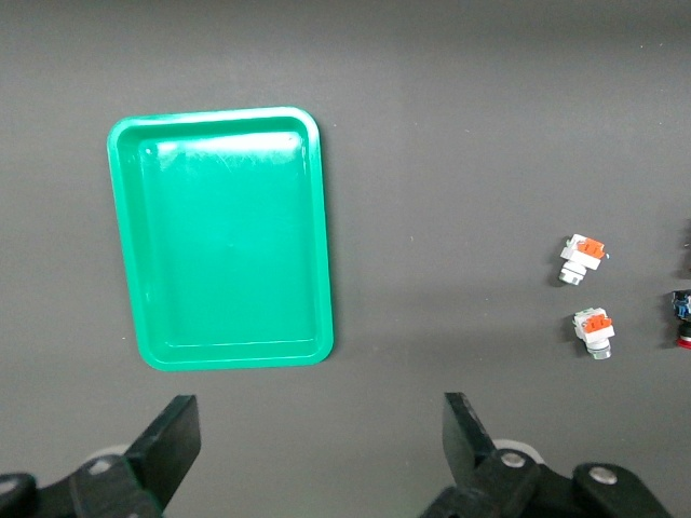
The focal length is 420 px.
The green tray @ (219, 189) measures 0.26 m across.
